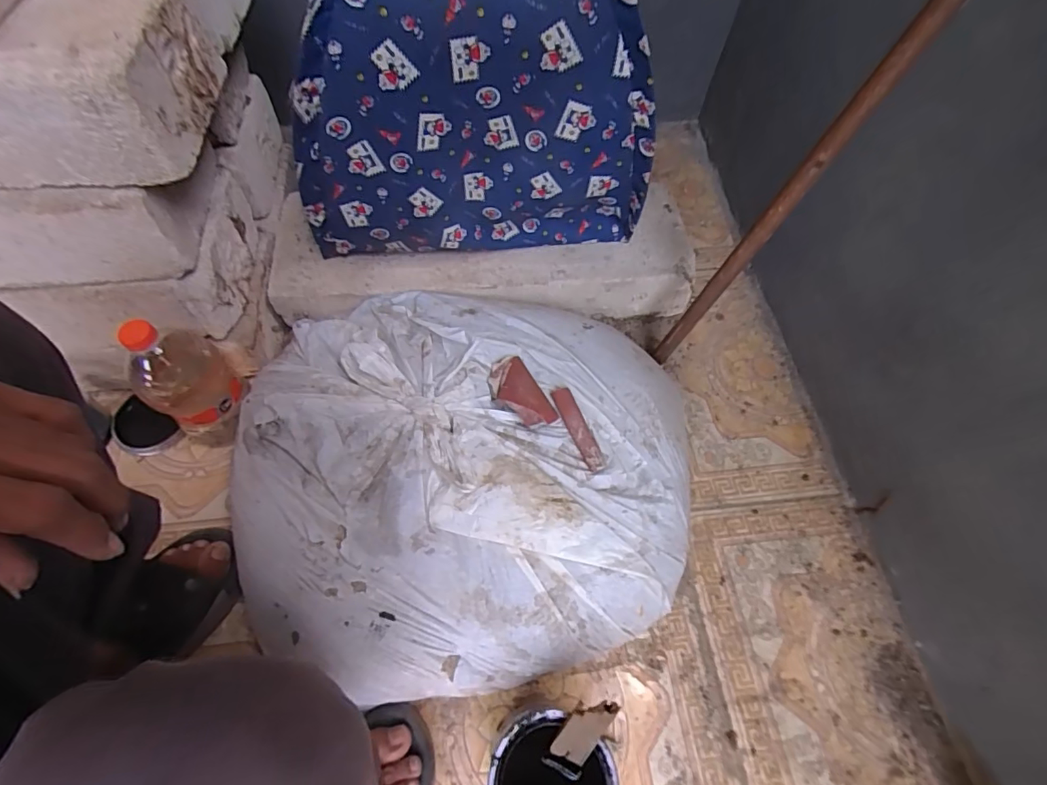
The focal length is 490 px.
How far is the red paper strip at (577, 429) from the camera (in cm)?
54.7
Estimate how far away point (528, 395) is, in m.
0.554
